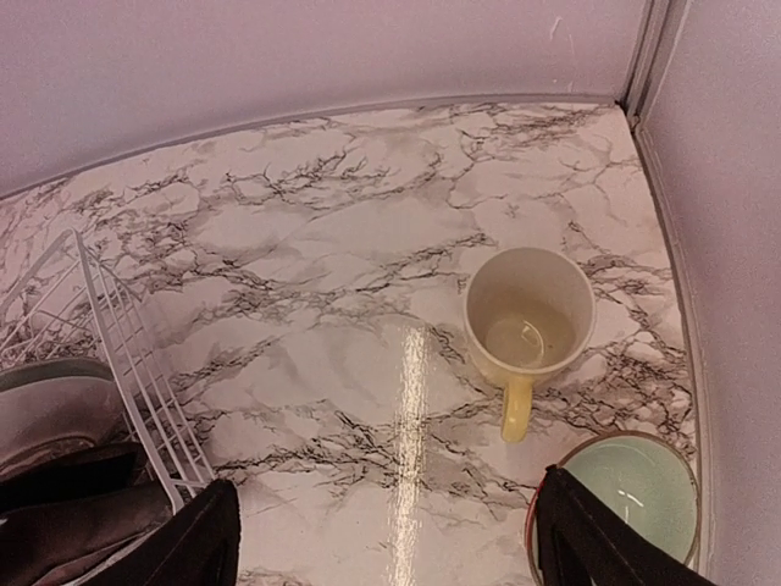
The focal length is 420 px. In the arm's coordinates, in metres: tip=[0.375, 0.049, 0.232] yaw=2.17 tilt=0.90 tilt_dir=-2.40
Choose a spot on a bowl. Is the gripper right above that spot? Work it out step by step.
Bowl: at (630, 469)
Where the gripper would land: (435, 481)
Error right in the picture ~ 0.131 m
Error up in the picture ~ -0.006 m, after correcting for the viewing angle (in raw pixels, the point is above the landing spot)
Picture right, in the arm's axes = (cos(yaw), sin(yaw)) = (cos(2.17), sin(2.17)) = (-0.564, 0.826)
Picture up, in the arm's axes = (-sin(yaw), cos(yaw)) = (-0.826, -0.564)
Move = error right * picture right + error up * picture up = 0.131 * (-0.564, 0.826) + (-0.006) * (-0.826, -0.564) = (-0.069, 0.112) m
Goal = tip + move = (0.375, 0.049) + (-0.069, 0.112) = (0.306, 0.161) m
Length of the move = sqrt((-0.069)**2 + 0.112**2) = 0.132 m
Lined up (within 0.02 m)? 0.132 >= 0.02, so no
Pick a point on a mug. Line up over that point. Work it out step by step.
Mug: at (530, 308)
Where the gripper would land: (435, 481)
Error right in the picture ~ 0.080 m
Error up in the picture ~ 0.120 m
Picture right, in the arm's axes = (cos(yaw), sin(yaw)) = (cos(2.17), sin(2.17)) = (-0.564, 0.826)
Picture up, in the arm's axes = (-sin(yaw), cos(yaw)) = (-0.826, -0.564)
Move = error right * picture right + error up * picture up = 0.080 * (-0.564, 0.826) + 0.120 * (-0.826, -0.564) = (-0.144, -0.002) m
Goal = tip + move = (0.375, 0.049) + (-0.144, -0.002) = (0.231, 0.047) m
Length of the move = sqrt((-0.144)**2 + (-0.002)**2) = 0.144 m
Lined up before moving (within 0.02 m)? 0.144 >= 0.02, so no
